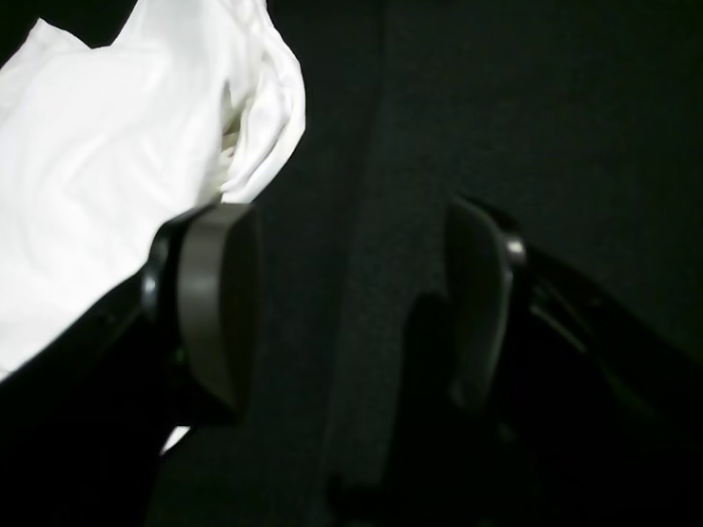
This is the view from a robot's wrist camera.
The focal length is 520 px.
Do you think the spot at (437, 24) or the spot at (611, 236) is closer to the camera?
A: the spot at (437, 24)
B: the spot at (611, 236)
B
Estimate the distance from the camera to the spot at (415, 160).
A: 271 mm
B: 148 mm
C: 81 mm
A
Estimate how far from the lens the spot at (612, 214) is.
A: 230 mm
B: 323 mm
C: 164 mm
A
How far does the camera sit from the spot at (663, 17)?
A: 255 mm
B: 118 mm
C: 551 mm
A
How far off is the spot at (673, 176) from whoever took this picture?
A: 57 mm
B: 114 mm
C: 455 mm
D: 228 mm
D
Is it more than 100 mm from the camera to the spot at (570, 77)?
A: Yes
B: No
A
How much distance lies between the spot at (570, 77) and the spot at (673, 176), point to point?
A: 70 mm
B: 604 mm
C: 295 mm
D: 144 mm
A
